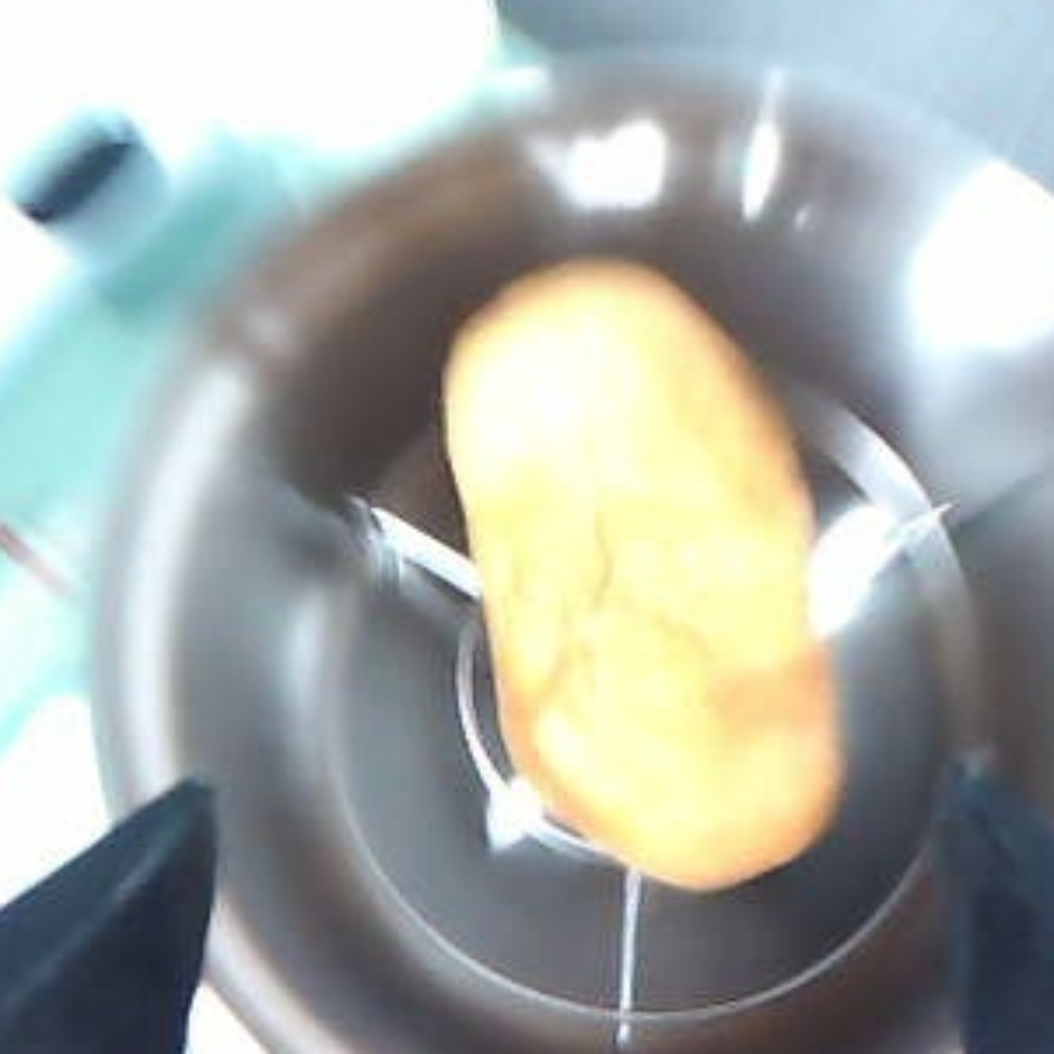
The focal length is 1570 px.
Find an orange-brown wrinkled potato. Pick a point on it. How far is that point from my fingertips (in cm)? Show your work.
Where the fingertips would meet: at (580, 829), depth ≈ 12.3 cm
Orange-brown wrinkled potato: at (635, 505), depth ≈ 21.8 cm
Ahead = object depth - fingertip depth = 21.8 - 12.3 = 9.5 cm
Right of the fingertips ≈ 0.8 cm
Down from the fingertips ≈ -2.2 cm
Distance = sqrt(ahead^2 + right^2 + down^2) = sqrt(9.5^2 + 0.8^2 + (-2.2)^2) = 9.8 cm
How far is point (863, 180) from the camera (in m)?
0.224
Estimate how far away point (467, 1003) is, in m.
0.224
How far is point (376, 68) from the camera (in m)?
0.284
